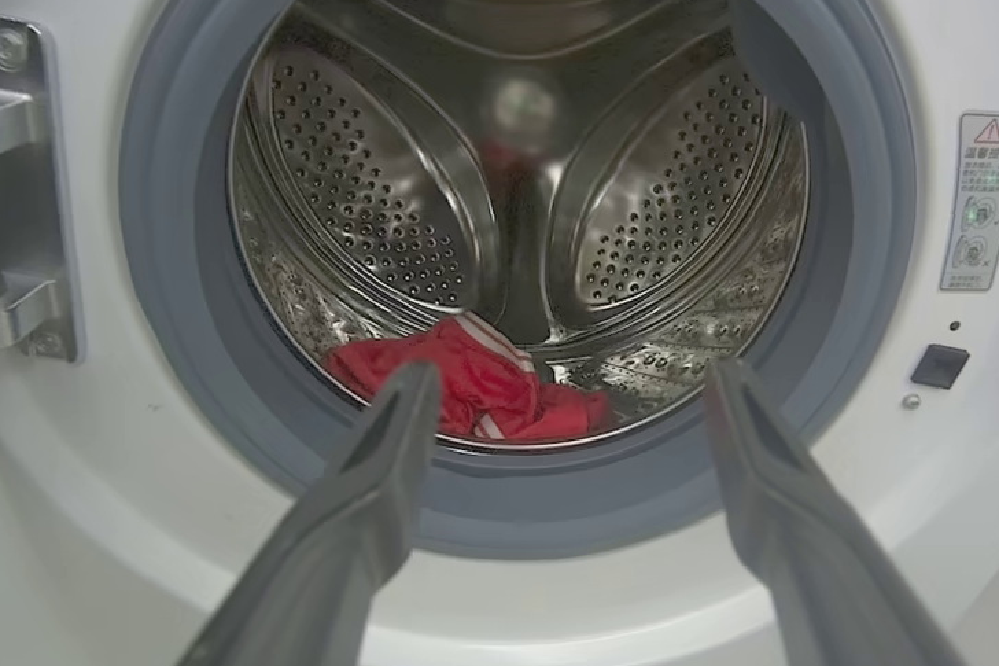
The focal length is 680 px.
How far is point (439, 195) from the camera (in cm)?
66.4
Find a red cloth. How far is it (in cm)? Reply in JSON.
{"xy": [498, 403], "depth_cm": 51.4}
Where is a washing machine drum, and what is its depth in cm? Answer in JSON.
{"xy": [523, 132], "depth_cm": 63.8}
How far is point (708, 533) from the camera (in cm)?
38.6
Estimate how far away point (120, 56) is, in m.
0.246
